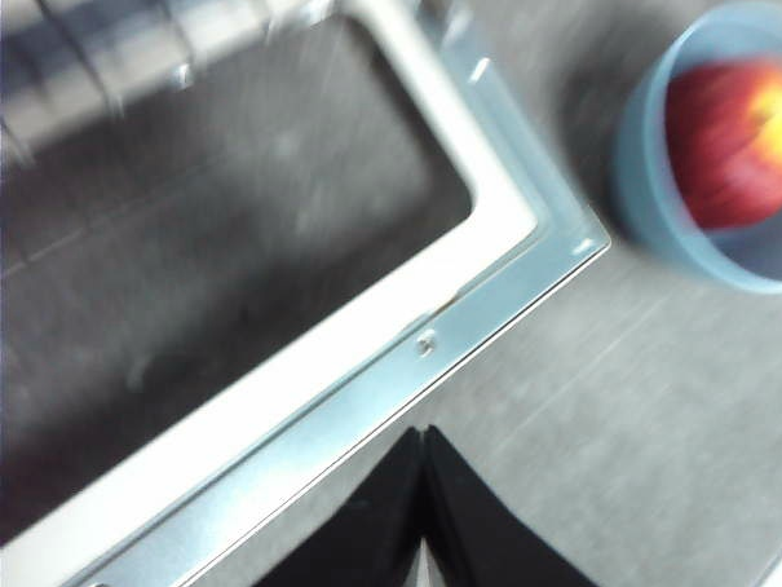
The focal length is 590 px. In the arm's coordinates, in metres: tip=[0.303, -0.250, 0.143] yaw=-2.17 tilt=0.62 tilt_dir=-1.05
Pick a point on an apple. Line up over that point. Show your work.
Apple: pixel (747, 118)
Spot straight below the gripper: (358, 433)
Gap right in the image ≈ 0.150 m
Gap up in the image ≈ 0.121 m
Image right, in the arm's axes = (cos(yaw), sin(yaw)) = (cos(-2.17), sin(-2.17)) = (-0.564, -0.826)
Image up, in the arm's axes = (-sin(yaw), cos(yaw)) = (0.826, -0.564)
Move = gap right × image right + gap up × image up = 0.150 × (-0.564, -0.826) + 0.121 × (0.826, -0.564) = (0.015, -0.192) m
Target = tip + move = (0.303, -0.250) + (0.015, -0.192) = (0.318, -0.442) m
Length of the move = √(0.015² + (-0.192)²) = 0.193 m
Lined up before moving (within 0.02 m)? 0.193 ≥ 0.02, so no
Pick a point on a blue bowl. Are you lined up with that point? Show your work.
Blue bowl: pixel (777, 255)
Spot straight below the gripper: (358, 433)
Gap right in the image ≈ 0.196 m
Gap up in the image ≈ 0.077 m
Image right, in the arm's axes = (cos(yaw), sin(yaw)) = (cos(-2.17), sin(-2.17)) = (-0.564, -0.826)
Image up, in the arm's axes = (-sin(yaw), cos(yaw)) = (0.826, -0.564)
Move = gap right × image right + gap up × image up = 0.196 × (-0.564, -0.826) + 0.077 × (0.826, -0.564) = (-0.047, -0.205) m
Target = tip + move = (0.303, -0.250) + (-0.047, -0.205) = (0.256, -0.455) m
Length of the move = √((-0.047)² + (-0.205)²) = 0.210 m
Lined up (within 0.02 m)? 0.210 ≥ 0.02, so no
